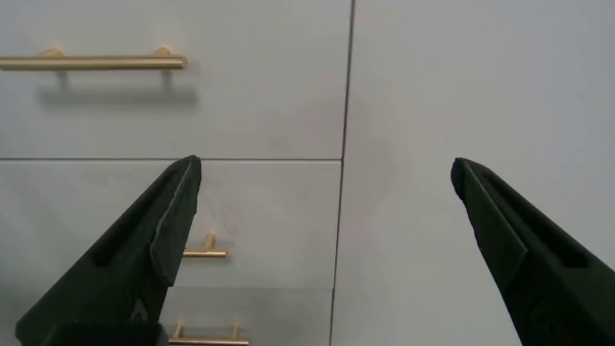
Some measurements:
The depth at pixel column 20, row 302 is 544 mm.
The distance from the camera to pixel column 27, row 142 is 330 mm.
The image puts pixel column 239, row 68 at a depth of 290 mm.
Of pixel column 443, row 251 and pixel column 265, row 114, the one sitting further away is pixel column 443, row 251.
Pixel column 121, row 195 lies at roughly 379 mm from the camera.
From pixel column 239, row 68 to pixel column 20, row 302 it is 576 mm.
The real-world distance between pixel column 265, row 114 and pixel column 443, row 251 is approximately 303 mm.
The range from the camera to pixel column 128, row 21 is 261 mm.
